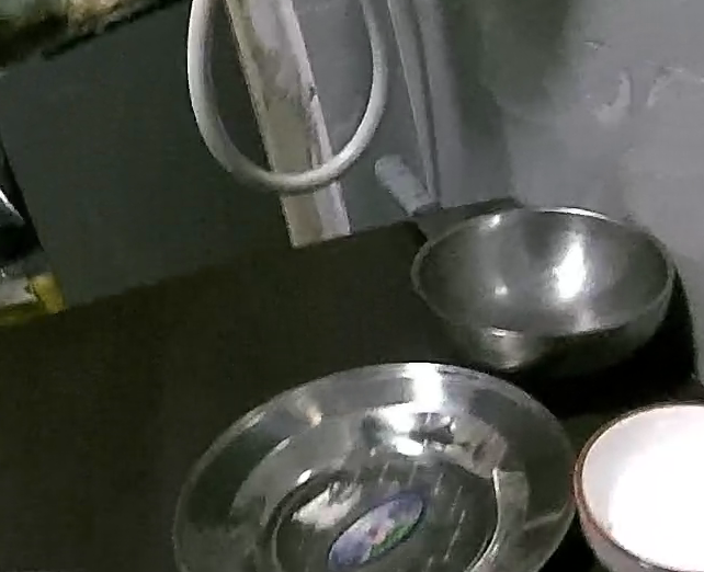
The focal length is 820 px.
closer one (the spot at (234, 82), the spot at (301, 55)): the spot at (301, 55)
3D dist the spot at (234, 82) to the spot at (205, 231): 0.239 m
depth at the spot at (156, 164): 1.179 m
